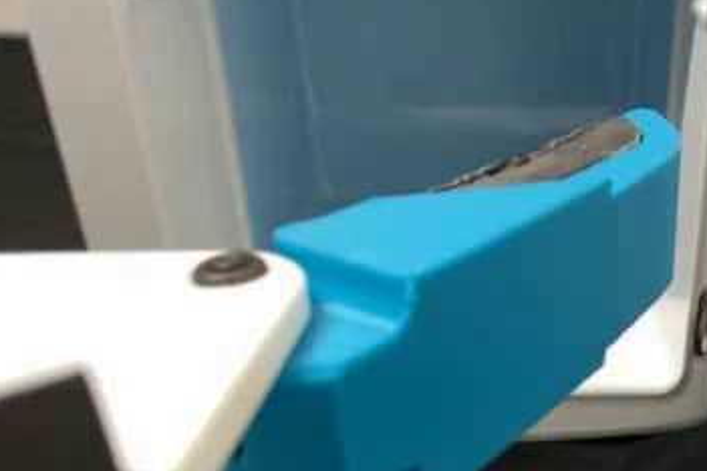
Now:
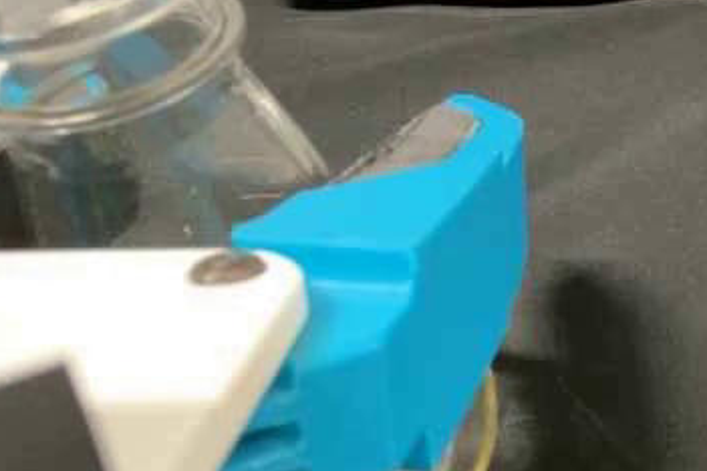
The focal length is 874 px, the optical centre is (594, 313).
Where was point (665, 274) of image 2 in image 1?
out of view
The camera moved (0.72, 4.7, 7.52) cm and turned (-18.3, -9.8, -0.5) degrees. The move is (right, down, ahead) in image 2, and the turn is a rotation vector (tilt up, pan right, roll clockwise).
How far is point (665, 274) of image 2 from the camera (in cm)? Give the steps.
Match in image 1: out of view, so can't triangulate
Depth by eye ≈ 22.9 cm
